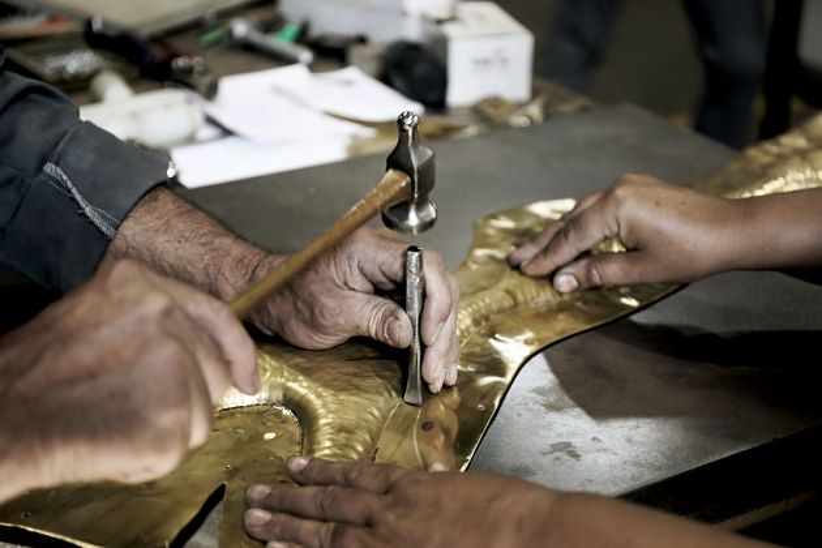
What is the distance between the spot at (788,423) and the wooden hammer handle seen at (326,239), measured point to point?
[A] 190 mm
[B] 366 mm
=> B
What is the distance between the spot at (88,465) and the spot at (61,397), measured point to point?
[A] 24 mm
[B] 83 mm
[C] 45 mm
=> C
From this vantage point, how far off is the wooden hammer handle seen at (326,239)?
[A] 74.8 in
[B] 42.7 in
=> B
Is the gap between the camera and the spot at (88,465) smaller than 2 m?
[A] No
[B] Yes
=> B
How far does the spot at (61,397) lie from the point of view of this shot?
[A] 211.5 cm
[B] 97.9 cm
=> B
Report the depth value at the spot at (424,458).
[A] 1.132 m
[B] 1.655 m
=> A
